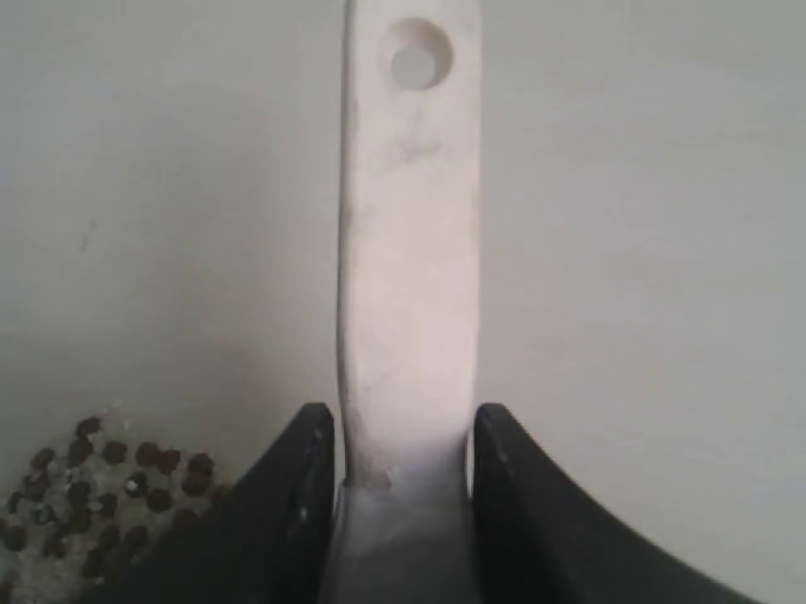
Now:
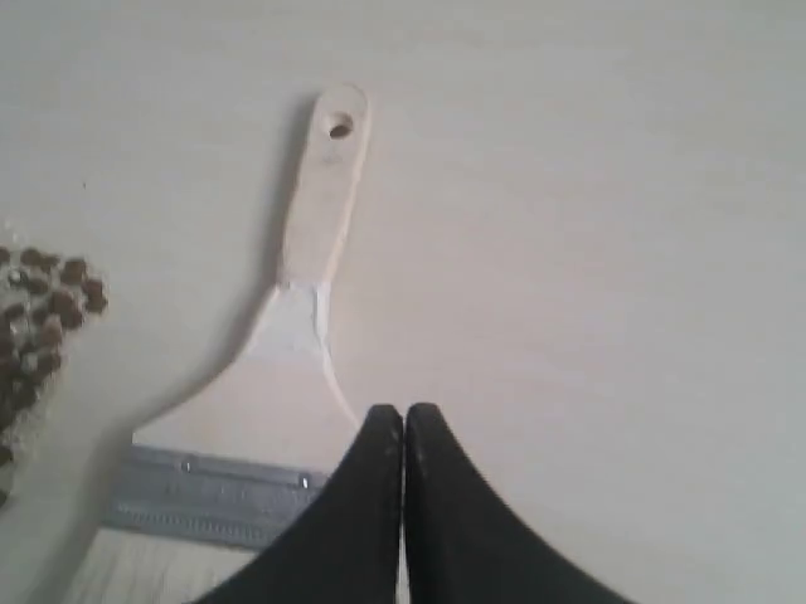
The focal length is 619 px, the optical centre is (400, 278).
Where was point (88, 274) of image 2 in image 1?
[216, 480]
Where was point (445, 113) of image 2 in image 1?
[687, 187]
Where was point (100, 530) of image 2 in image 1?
out of view
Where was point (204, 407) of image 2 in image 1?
out of view
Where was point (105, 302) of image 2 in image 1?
hidden
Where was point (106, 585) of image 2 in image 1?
out of view
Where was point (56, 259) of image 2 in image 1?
[175, 456]
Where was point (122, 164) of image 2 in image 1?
[238, 312]
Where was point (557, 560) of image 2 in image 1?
on the gripper
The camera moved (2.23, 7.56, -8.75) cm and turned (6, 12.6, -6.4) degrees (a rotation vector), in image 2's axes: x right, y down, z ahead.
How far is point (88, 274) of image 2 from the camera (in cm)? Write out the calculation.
Match in image 1: (216, 480)
Lens distortion: small
With the camera's turn undone = (216, 480) rotated by (-6, -12.6, 6.4) degrees = (13, 547)
Shift in y = 547 - 274 = 273 px
Pixels from centre = 547 - 278 = 269 px
Depth = (focal length * move down - pixels from centre * move ahead) / shift = (619 * 7.56 - 269 * (-8.75)) / 273 = (4679.64 - (-2353.75)) / 273 = 7033.39 / 273 = 25.8 cm
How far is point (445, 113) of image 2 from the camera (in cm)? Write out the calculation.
Match in image 1: (687, 187)
Lens distortion: small
With the camera's turn undone = (687, 187) rotated by (-6, -12.6, 6.4) degrees = (537, 279)
Shift in y = 279 - 113 = 166 px
Pixels from centre = 279 - 278 = 1 px
Depth = (focal length * move down - pixels from centre * move ahead) / shift = (619 * 7.56 - 1 * (-8.75)) / 166 = (4679.64 - (-8.75)) / 166 = 4688.39 / 166 = 28.2 cm
